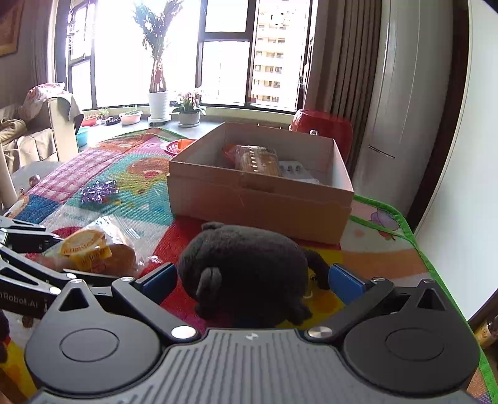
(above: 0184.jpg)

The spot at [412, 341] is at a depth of 4.3 centimetres.
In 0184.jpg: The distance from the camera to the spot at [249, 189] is 23.1 centimetres.
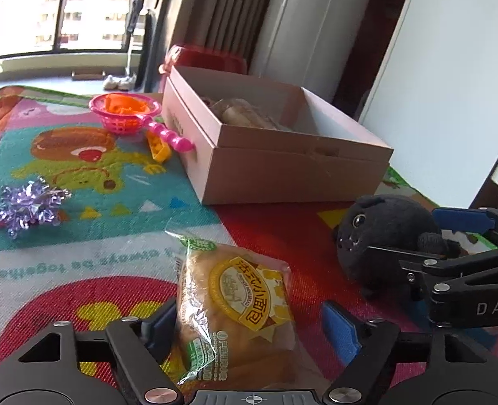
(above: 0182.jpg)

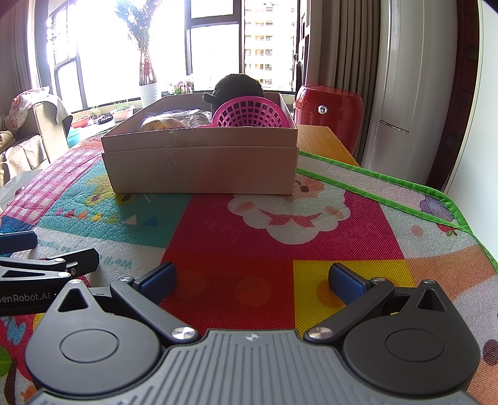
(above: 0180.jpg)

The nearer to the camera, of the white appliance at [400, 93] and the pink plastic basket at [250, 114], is the pink plastic basket.
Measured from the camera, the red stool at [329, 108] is 69.5 centimetres away.
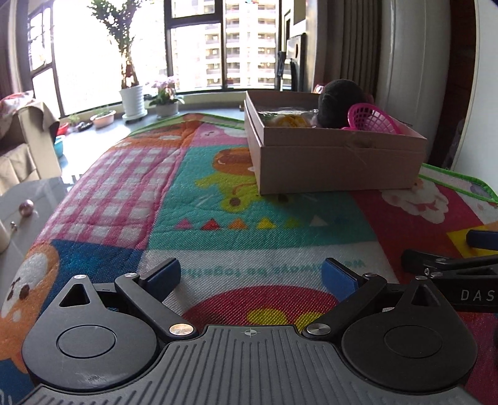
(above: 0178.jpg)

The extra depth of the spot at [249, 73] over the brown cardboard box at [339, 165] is 235.0 centimetres.
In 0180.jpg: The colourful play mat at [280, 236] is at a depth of 18.2 centimetres.
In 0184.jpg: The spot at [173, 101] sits 265.4 centimetres from the camera.
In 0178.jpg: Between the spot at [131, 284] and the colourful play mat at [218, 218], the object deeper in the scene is the colourful play mat at [218, 218].
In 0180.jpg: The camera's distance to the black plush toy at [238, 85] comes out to 25.1 centimetres.
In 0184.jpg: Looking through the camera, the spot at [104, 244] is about 15.7 centimetres away.
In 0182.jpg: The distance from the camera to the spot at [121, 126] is 30.0 centimetres.
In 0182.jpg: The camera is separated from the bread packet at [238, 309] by 10.8 centimetres.
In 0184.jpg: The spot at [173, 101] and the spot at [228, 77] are 77.6 centimetres apart.
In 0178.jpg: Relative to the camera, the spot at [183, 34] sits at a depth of 218.5 centimetres.
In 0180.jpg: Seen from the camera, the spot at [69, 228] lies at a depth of 18.3 centimetres.
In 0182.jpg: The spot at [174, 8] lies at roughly 106.4 centimetres from the camera.
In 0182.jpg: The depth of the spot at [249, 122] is 32.1 centimetres.
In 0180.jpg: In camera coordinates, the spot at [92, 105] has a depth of 280.1 centimetres.
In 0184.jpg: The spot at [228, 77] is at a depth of 266.0 centimetres.
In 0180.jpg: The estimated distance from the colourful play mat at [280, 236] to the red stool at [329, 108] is 66.9 centimetres.
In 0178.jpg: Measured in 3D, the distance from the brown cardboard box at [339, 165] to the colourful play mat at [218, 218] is 12.5 centimetres.
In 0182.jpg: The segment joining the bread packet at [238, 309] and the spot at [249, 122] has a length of 24.5 centimetres.
